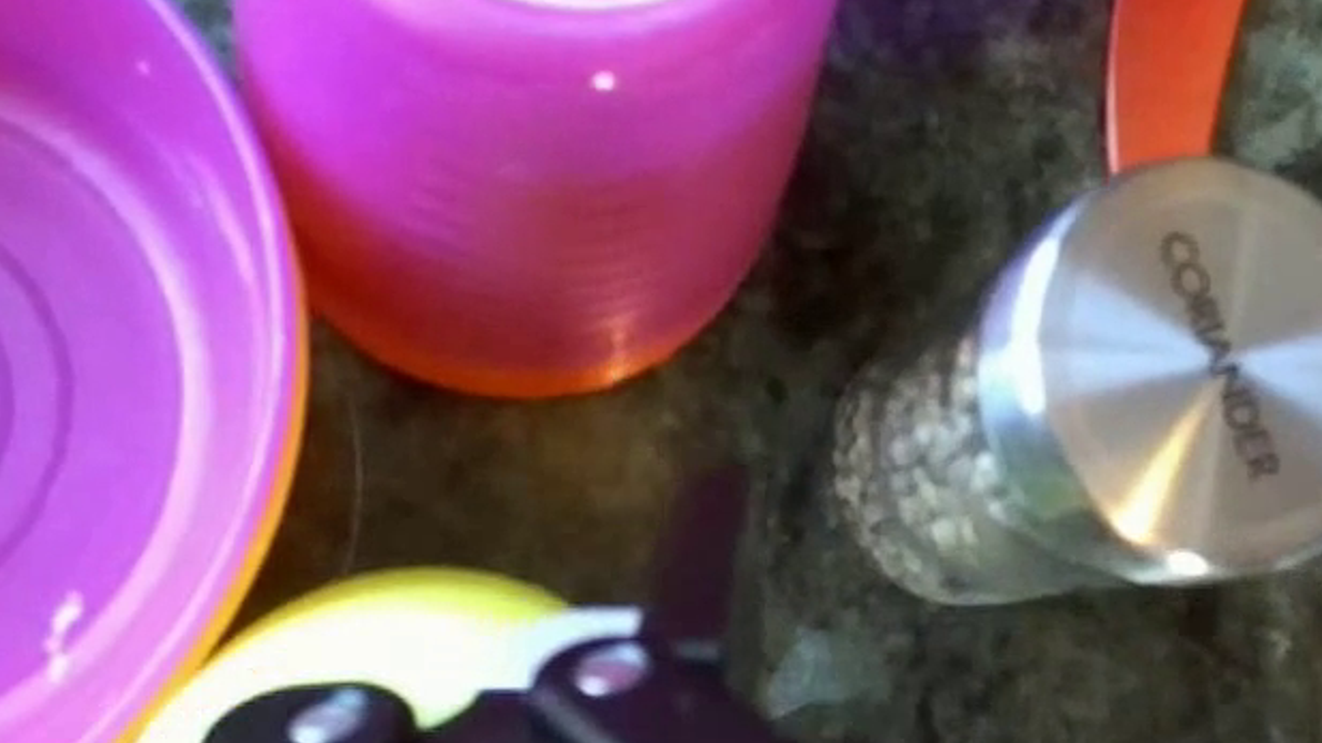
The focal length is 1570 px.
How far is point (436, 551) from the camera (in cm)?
22.4
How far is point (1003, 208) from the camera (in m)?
0.258
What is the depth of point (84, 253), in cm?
20.3
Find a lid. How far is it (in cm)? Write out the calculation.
Position in the image: (1188, 369)
Opposite edges: (1102, 187), (1278, 566)
Apparent span = sqrt((1278 - 1102)^2 + (566 - 187)^2) = 418 px
Actual span: about 4.2 cm
Depth = focal length * actual span / apparent span = 1570 * 4.2 / 418 = 15.8 cm
